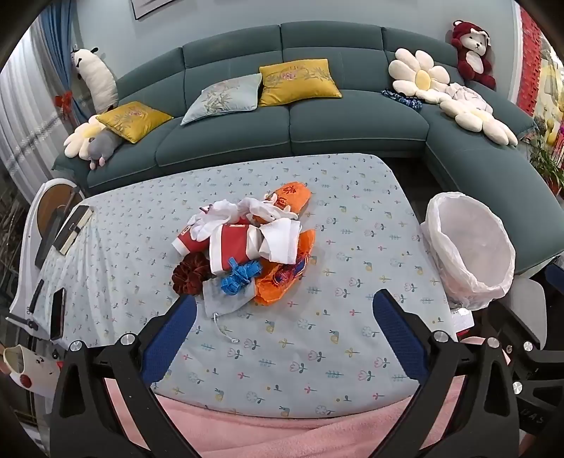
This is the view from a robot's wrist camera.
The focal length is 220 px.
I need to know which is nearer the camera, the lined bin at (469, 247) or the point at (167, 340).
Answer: The point at (167, 340)
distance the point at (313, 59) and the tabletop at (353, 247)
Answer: ~131.6cm
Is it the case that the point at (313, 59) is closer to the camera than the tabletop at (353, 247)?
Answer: No
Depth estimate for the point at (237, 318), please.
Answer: ~32.0cm
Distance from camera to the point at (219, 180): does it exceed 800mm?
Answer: No
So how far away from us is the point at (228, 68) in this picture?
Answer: ~112.8cm
